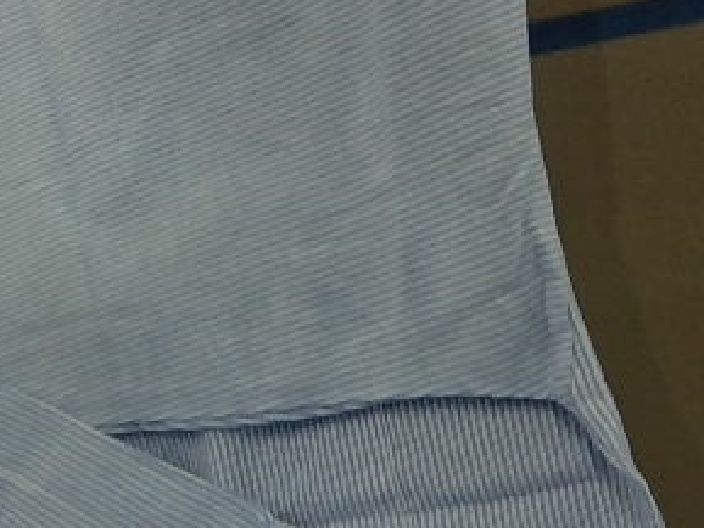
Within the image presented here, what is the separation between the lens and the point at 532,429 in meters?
0.345

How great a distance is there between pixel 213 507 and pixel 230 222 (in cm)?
9.4

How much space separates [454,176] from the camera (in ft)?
1.109

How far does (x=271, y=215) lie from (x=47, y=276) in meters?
0.087

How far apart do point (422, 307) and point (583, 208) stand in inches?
2.22

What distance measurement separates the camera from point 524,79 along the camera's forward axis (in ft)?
1.093

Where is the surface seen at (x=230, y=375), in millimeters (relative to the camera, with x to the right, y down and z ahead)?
(-40, 36, 370)

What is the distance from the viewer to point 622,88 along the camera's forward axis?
1.087ft

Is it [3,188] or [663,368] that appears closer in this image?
[663,368]

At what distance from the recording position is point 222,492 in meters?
0.375

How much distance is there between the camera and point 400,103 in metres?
0.343

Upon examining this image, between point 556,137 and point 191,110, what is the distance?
0.119 meters

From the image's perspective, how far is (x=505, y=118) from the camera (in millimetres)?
333

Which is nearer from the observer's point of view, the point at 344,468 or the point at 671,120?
the point at 671,120

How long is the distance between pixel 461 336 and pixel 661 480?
6.9 cm

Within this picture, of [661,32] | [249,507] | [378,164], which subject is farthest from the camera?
[249,507]

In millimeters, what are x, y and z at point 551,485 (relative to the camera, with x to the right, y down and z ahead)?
(58, 65, 345)

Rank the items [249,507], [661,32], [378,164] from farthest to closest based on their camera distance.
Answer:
[249,507] > [378,164] > [661,32]

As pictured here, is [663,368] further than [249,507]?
No

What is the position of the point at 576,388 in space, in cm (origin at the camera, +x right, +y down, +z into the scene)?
(6.4, 3.5, 33.6)

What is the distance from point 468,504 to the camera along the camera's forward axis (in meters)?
0.352

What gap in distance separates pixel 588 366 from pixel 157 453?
14.7 cm

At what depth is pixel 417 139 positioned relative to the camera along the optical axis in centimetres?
34.2
